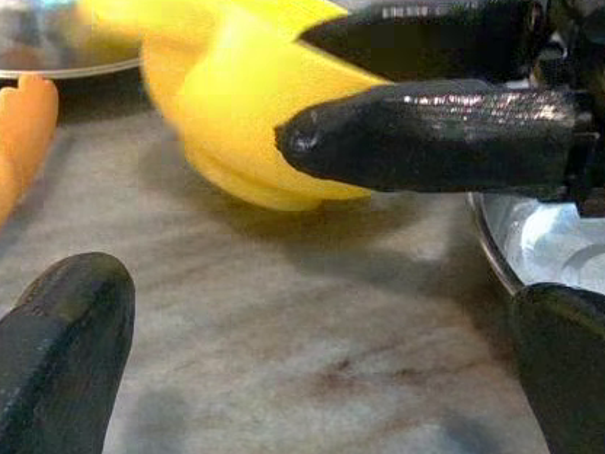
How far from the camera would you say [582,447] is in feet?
0.266

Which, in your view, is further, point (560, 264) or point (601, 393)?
point (560, 264)

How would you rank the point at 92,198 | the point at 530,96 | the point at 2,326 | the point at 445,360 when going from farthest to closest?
the point at 92,198
the point at 445,360
the point at 530,96
the point at 2,326

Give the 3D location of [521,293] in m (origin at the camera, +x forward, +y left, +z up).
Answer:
(0.100, -0.037, -0.011)

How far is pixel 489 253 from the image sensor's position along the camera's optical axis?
163 millimetres

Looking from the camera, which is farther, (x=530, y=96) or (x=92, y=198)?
(x=92, y=198)

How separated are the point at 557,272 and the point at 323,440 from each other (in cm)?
9.8

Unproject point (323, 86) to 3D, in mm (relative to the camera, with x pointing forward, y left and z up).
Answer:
(149, -5, 35)

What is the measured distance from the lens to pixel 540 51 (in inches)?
6.61

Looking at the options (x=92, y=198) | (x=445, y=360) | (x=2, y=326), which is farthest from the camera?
(x=92, y=198)

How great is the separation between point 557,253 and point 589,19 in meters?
0.086

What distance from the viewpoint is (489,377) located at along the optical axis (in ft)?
0.517

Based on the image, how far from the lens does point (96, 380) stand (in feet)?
0.264

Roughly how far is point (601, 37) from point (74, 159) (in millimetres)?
157

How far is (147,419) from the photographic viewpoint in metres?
0.132

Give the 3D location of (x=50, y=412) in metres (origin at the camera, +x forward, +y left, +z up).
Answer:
(0.065, 0.029, -0.021)

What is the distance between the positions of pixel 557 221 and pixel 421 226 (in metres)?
0.046

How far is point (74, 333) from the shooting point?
0.239ft

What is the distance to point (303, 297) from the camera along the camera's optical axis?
168 mm

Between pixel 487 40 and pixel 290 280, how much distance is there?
0.294 feet

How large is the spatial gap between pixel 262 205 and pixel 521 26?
3.67 inches

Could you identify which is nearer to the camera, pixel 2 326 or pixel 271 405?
pixel 2 326

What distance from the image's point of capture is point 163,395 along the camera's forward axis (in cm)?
13.7
